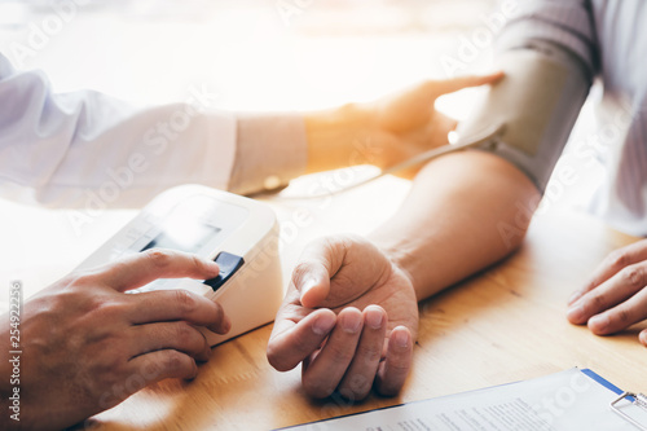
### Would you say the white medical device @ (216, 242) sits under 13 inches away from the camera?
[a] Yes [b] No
b

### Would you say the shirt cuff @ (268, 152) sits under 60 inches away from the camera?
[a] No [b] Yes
b

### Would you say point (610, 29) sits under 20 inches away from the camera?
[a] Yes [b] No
b

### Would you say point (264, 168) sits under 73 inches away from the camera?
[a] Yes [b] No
a

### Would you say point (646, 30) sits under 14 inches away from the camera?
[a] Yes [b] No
b

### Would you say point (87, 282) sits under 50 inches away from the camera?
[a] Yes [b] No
a

